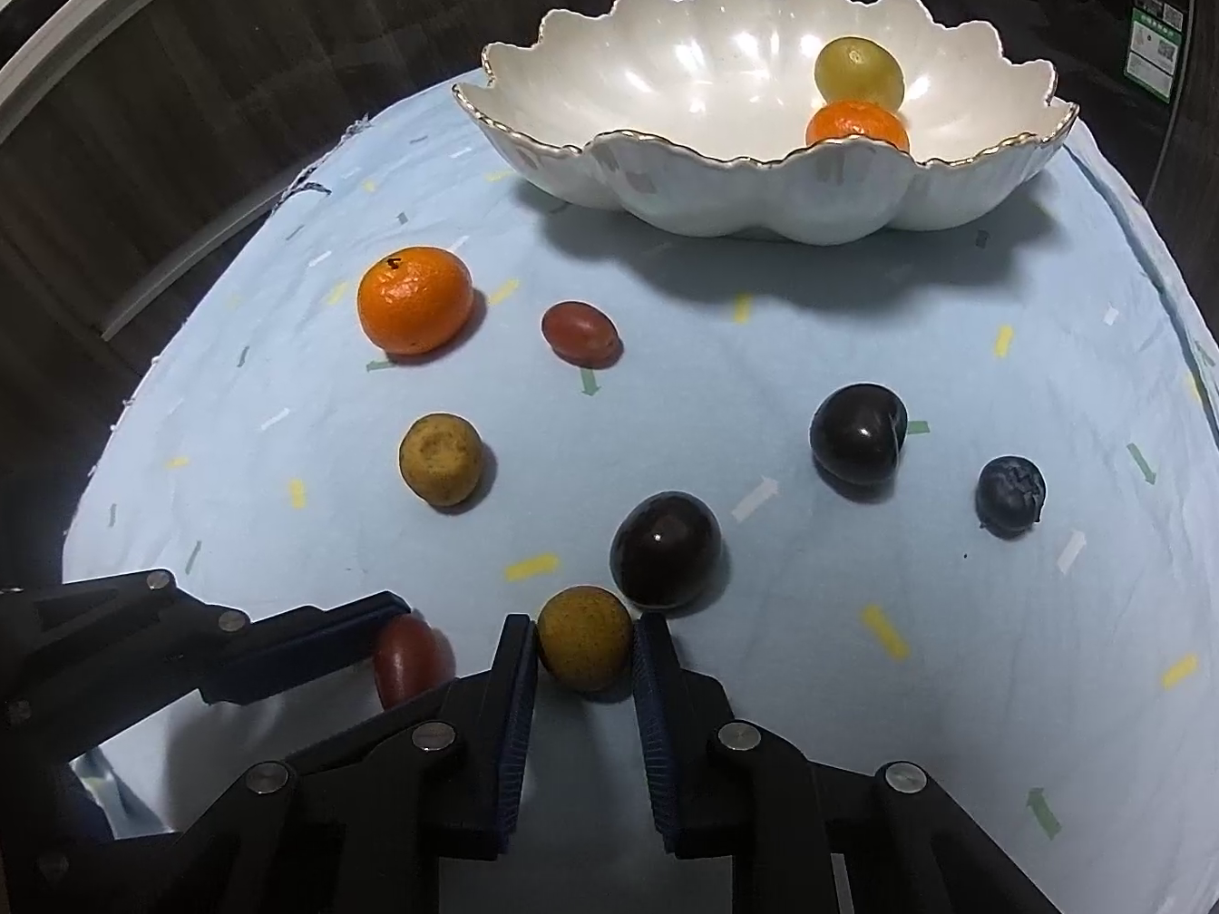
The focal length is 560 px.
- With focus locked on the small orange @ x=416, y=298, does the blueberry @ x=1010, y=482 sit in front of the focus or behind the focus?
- in front of the focus
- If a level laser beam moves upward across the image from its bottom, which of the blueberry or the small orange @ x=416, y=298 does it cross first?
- the blueberry
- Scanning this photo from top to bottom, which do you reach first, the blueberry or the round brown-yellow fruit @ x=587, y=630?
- the blueberry
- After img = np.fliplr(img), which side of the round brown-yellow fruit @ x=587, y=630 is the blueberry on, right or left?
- left
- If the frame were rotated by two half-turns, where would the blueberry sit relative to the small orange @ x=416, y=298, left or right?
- right
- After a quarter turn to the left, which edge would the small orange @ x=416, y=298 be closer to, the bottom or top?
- bottom
